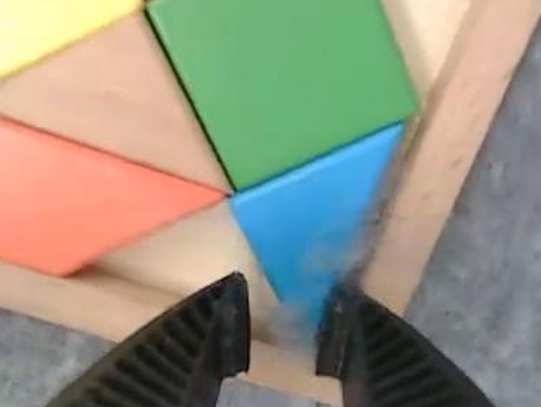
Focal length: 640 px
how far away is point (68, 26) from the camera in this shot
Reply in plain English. The camera is separated from point (68, 26) by 119 millimeters.
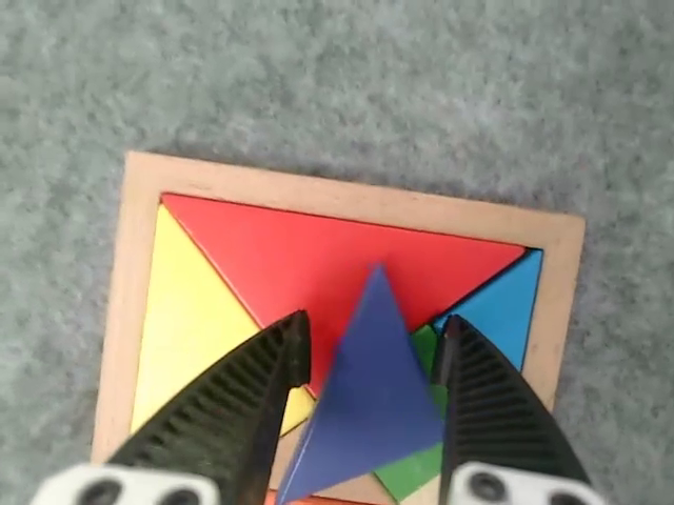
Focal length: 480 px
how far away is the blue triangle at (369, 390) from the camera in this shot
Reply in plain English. The camera is separated from the blue triangle at (369, 390) by 129 millimeters.
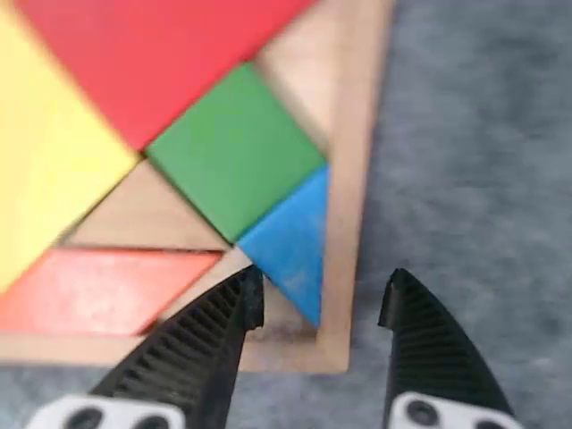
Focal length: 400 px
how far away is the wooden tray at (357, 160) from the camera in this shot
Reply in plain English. The camera is separated from the wooden tray at (357, 160) by 123 millimeters.
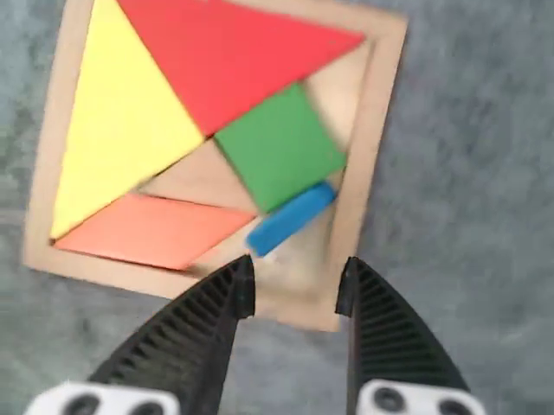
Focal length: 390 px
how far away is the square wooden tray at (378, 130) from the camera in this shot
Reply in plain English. The camera is separated from the square wooden tray at (378, 130) by 153 millimeters.
